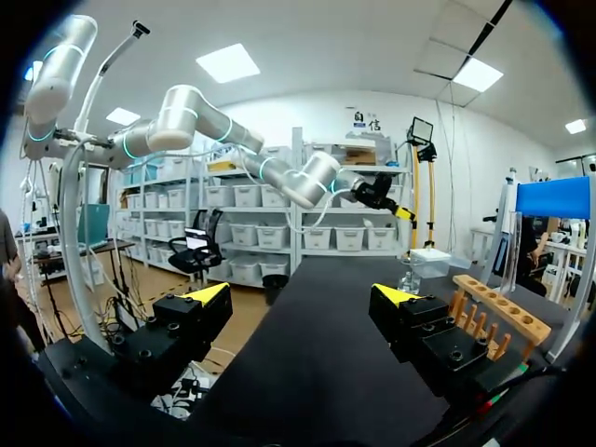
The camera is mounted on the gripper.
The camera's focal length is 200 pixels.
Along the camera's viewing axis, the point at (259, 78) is 205.8 centimetres out.
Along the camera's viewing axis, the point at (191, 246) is 177.6 centimetres out.
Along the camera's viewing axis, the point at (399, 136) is 220.5 centimetres out.
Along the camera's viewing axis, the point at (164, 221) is 229.6 centimetres out.
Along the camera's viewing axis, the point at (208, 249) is 161.1 centimetres out.
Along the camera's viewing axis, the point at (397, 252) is 181.8 centimetres out.
